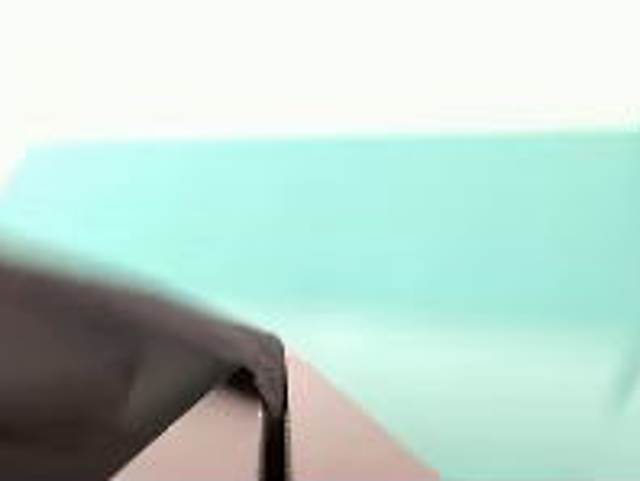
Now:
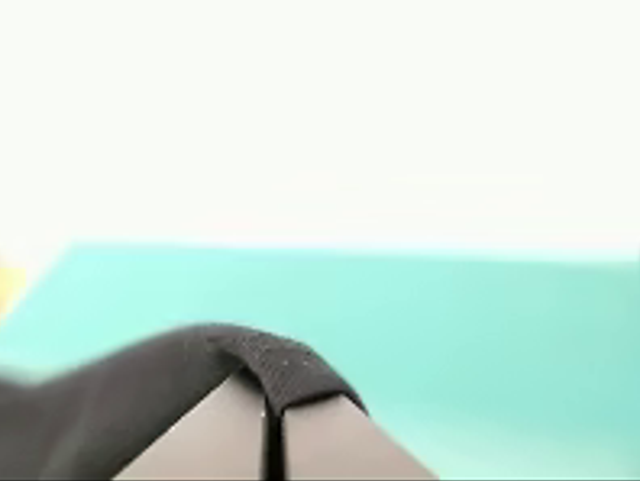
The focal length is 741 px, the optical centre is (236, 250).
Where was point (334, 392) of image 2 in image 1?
on the gripper
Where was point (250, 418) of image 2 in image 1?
moved
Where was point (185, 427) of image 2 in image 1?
on the gripper
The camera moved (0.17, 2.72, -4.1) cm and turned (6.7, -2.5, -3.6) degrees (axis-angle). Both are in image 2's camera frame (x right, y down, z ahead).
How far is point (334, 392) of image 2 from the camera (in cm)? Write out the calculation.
In image 1: it moves with the camera, so can't triangulate
Depth ≈ 13.9 cm
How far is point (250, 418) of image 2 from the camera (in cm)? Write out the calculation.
In image 1: it moved, so can't triangulate
Depth ≈ 13.1 cm
